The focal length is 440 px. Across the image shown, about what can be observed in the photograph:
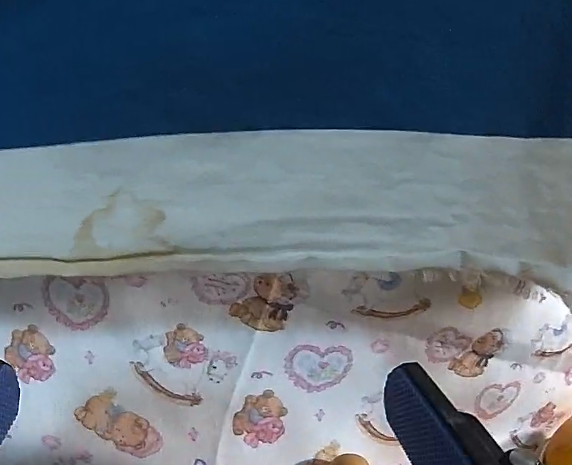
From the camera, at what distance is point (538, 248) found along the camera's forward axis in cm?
12.0

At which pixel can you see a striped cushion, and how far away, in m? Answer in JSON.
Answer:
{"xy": [201, 47], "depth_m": 0.121}

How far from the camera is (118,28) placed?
11.7cm

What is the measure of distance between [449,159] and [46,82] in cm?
12.9

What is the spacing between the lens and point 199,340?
0.214 meters

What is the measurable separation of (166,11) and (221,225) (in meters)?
0.069

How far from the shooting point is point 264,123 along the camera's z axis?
0.417 ft

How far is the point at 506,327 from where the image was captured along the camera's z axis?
0.737 feet

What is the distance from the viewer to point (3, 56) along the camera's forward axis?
11.1 centimetres

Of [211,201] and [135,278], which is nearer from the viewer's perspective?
[211,201]

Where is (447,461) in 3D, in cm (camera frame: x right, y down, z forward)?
(3.6, 4.7, 7.9)

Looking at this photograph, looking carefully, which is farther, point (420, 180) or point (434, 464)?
point (420, 180)

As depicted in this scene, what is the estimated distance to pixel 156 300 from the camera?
205 mm

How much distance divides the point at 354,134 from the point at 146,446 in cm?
18.3

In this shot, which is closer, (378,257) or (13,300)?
(378,257)

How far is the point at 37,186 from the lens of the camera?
0.120 m

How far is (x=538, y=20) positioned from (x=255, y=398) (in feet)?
0.714

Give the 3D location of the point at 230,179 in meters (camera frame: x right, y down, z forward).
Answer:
(-0.016, -0.016, 0.129)
